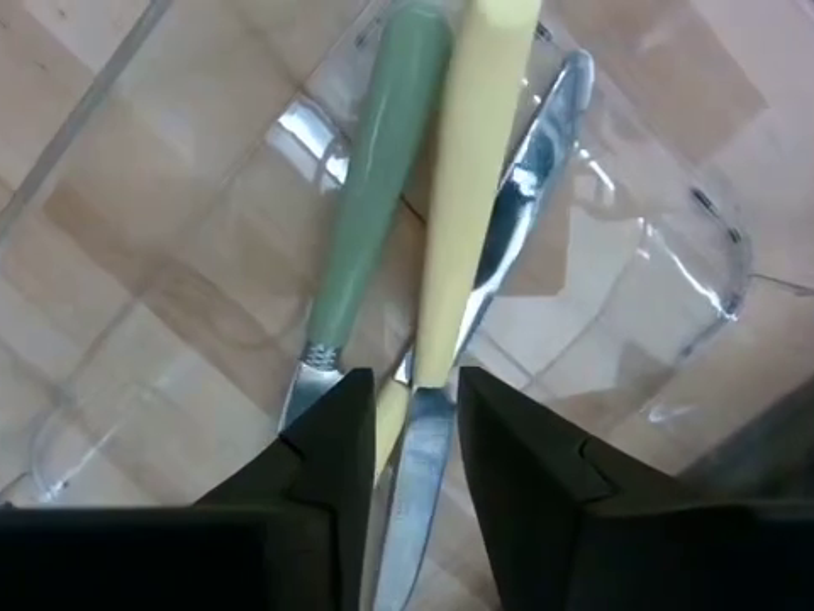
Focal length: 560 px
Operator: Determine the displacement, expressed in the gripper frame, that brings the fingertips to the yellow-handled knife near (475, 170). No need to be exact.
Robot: Right: 13 millimeters, up: 39 millimeters, forward: 34 millimeters
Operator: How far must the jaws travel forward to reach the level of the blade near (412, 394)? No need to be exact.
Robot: 42 millimeters
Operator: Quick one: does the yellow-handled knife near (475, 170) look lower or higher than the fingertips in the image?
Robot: Higher
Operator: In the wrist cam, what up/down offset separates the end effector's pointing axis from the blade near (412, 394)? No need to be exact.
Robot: Down: 25 millimeters
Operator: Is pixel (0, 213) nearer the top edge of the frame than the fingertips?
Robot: Yes
